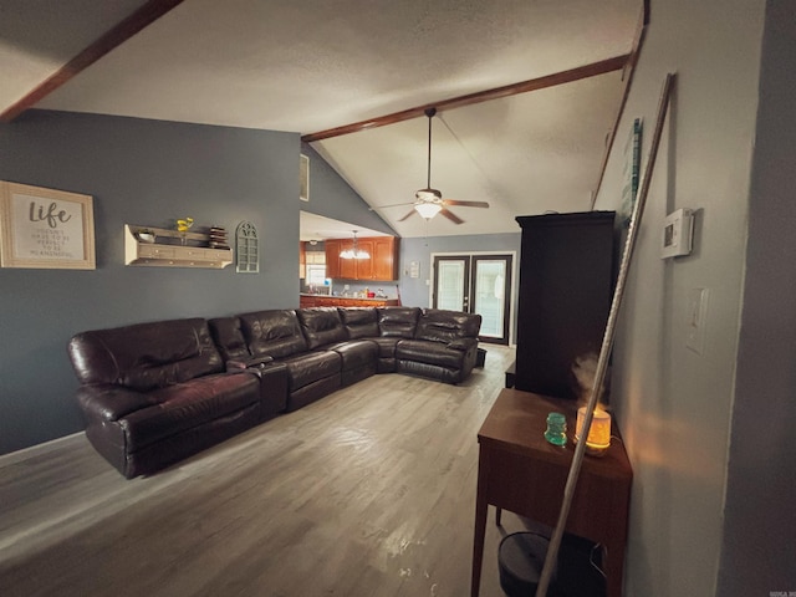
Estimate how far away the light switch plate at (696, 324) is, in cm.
68.8
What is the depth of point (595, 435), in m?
1.164
